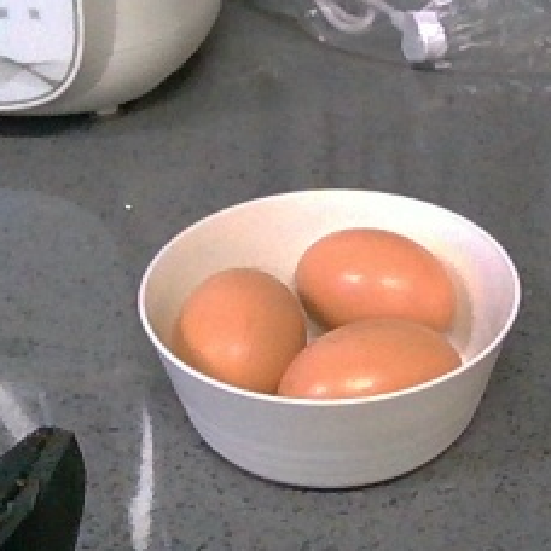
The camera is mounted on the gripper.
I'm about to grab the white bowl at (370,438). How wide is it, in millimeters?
About 110 millimeters.
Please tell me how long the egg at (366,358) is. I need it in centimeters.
About 5.0 centimeters.
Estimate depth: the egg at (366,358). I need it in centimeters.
About 27.9 centimeters.
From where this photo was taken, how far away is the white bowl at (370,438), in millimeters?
About 271 millimeters.
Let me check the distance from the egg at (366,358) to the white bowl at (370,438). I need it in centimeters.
About 2.3 centimeters.
